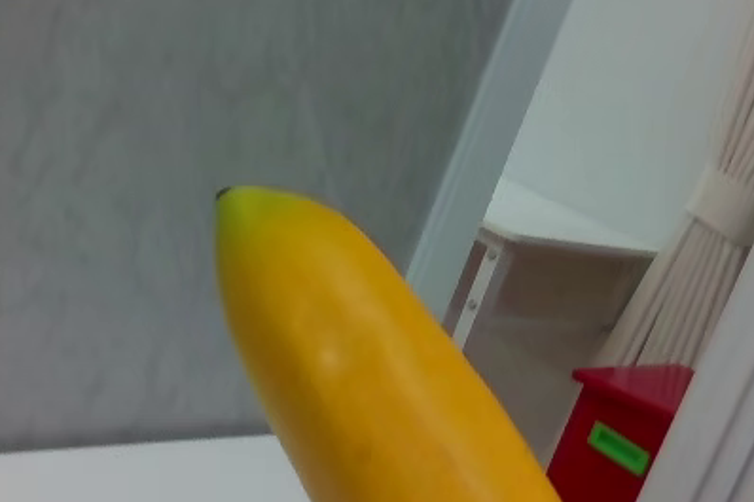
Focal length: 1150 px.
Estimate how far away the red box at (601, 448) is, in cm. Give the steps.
True size ≈ 11.8 cm
Edge pixels: (566, 432), (647, 469)
Size in the image = √((647 - 566)² + (469 - 432)²) = 89 px
Distance from the camera = focal length × true size / size in the image = 1150 × 11.8 / 89 = 152.5 cm
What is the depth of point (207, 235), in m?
0.718
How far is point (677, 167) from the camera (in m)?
1.902
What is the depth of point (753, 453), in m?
1.388
